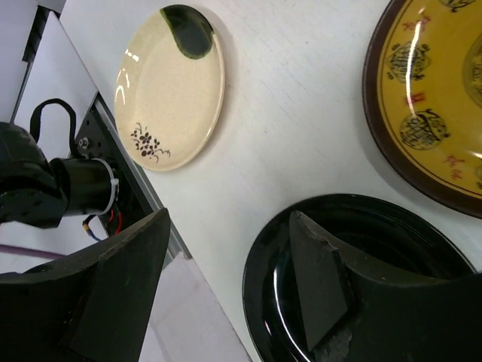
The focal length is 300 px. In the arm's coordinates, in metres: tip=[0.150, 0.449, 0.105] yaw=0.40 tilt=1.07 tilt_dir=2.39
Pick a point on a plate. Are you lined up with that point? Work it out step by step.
Plate: pixel (169, 83)
Going straight down, the gripper lands at: (286, 213)
Gap right in the image ~ -0.132 m
Gap up in the image ~ 0.122 m
Image right, in the arm's axes = (cos(yaw), sin(yaw)) = (cos(0.40), sin(0.40)) = (0.921, 0.389)
Image up, in the arm's axes = (-sin(yaw), cos(yaw)) = (-0.389, 0.921)
Move = gap right * image right + gap up * image up = -0.132 * (0.921, 0.389) + 0.122 * (-0.389, 0.921) = (-0.169, 0.061) m
Goal = tip + move = (0.150, 0.449) + (-0.169, 0.061) = (-0.019, 0.510) m
Distance to move = sqrt((-0.169)**2 + 0.061**2) = 0.180 m
Lined up (within 0.02 m)? 0.180 >= 0.02, so no
